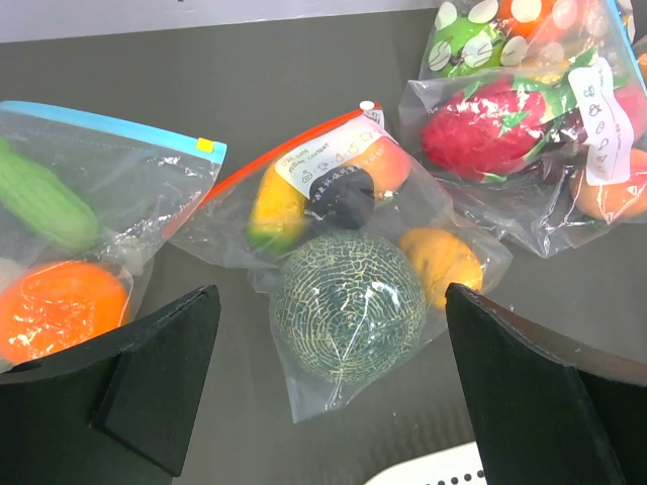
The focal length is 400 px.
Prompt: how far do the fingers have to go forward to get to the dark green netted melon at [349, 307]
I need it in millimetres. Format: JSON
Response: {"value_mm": 57}

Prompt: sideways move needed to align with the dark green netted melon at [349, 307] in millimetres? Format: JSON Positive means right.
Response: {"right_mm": 12}

